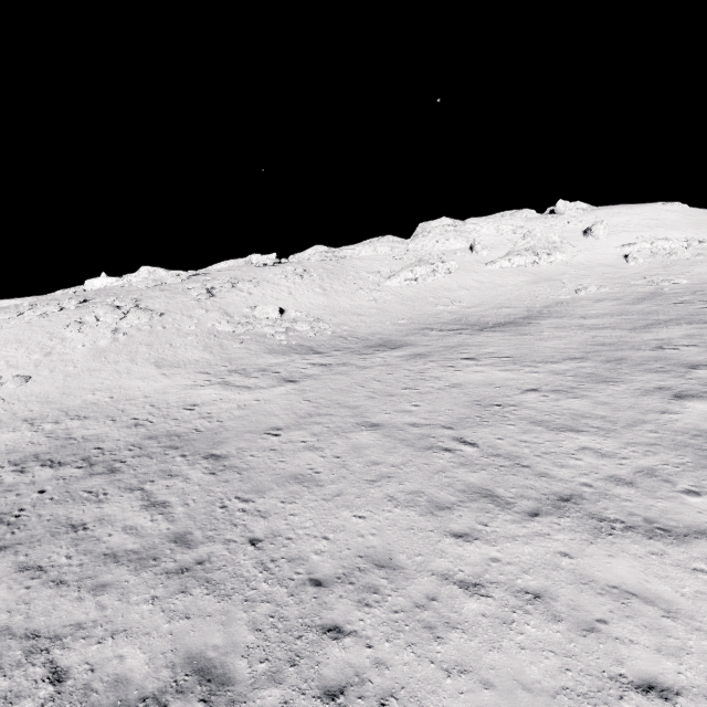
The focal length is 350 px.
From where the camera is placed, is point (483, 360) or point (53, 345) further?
point (53, 345)

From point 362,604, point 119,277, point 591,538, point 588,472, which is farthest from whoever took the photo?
point 119,277

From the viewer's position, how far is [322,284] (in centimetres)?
4575

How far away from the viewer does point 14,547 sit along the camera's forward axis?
10094mm

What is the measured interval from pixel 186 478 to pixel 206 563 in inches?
173

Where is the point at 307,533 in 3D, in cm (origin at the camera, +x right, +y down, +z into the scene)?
(-128, 501, 988)

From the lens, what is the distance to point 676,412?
14398 mm

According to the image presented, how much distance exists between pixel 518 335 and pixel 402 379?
12.4 m

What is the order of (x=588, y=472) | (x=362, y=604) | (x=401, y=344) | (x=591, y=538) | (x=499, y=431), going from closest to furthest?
(x=362, y=604) < (x=591, y=538) < (x=588, y=472) < (x=499, y=431) < (x=401, y=344)

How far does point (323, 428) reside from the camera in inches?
616

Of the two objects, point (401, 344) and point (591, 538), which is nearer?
point (591, 538)

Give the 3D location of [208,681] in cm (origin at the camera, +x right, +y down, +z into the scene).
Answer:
(-270, 608, 656)

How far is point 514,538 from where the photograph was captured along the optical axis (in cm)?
941

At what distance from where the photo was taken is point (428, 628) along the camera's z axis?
24.1ft

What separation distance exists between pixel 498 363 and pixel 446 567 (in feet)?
48.8

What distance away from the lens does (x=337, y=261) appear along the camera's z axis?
5575 cm

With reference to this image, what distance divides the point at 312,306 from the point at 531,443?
29629 millimetres

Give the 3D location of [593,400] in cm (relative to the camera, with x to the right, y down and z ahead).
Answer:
(1089, 213, 1602)

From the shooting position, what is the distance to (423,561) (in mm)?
8875

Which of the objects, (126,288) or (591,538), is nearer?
(591,538)

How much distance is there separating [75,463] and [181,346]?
1533 cm

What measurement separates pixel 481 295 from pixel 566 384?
2748 cm

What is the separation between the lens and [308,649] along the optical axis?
7031 millimetres
